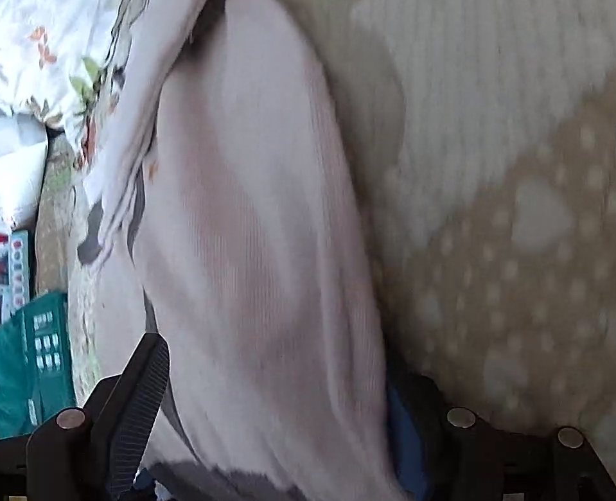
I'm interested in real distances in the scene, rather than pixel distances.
spatial distance point [72, 215] to point [168, 44] - 666 mm
point [283, 331] depth (from camera) - 133 mm
depth reading for point [17, 392] - 713 mm
estimated depth of point [254, 124] - 154 mm
lens-to-point [72, 215] distance - 715 mm
point [168, 44] distance to camera - 194 mm
measured distance point [283, 331] to point [17, 392] - 950 mm
camera range to point [569, 140] - 67 mm
